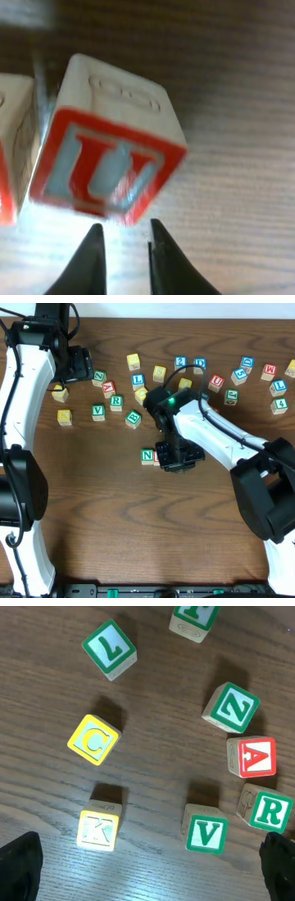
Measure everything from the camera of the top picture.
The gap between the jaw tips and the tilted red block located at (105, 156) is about 4.8 centimetres.
